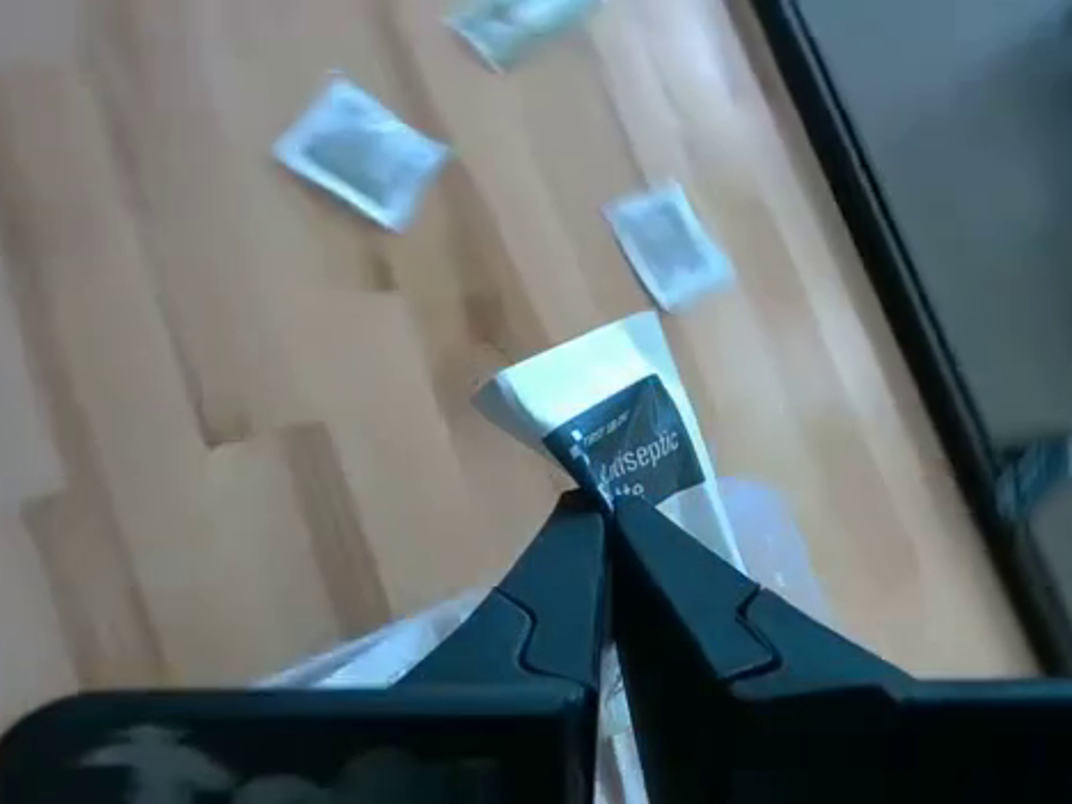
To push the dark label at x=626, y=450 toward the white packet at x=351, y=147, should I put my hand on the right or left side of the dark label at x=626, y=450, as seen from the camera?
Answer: right
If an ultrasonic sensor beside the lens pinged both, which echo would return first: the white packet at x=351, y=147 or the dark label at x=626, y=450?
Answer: the dark label
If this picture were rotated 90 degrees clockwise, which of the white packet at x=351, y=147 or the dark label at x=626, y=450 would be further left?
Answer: the dark label
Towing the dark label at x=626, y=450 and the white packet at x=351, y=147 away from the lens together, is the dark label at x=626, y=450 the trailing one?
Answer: yes
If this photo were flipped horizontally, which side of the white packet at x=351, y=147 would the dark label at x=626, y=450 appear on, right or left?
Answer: left
